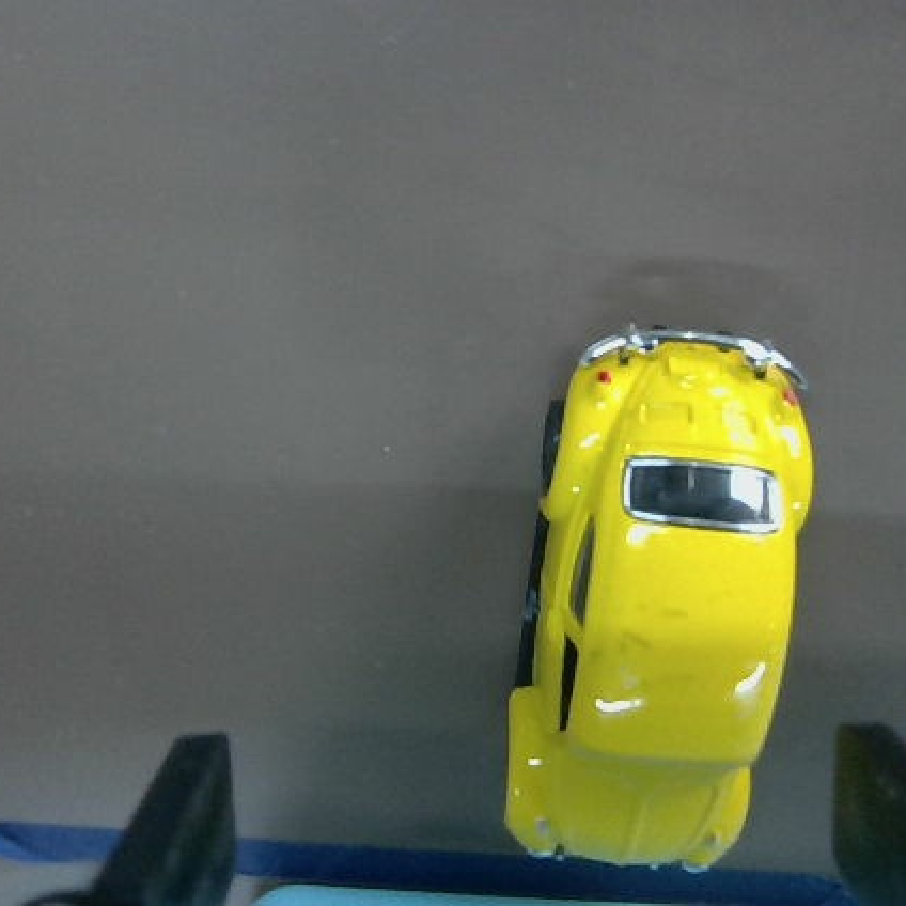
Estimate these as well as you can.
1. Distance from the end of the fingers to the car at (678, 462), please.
54 millimetres
